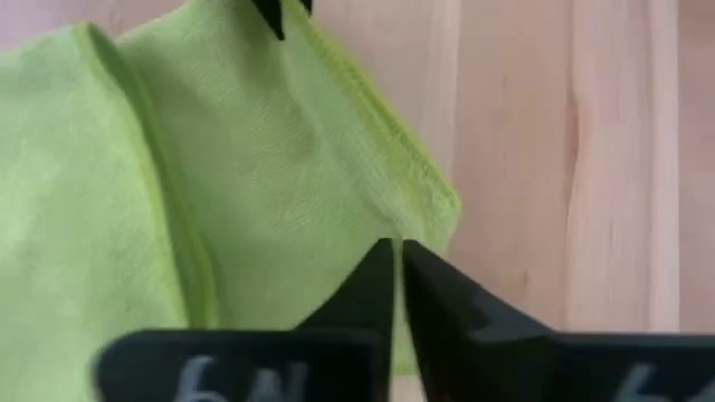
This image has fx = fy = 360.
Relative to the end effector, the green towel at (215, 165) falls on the left.
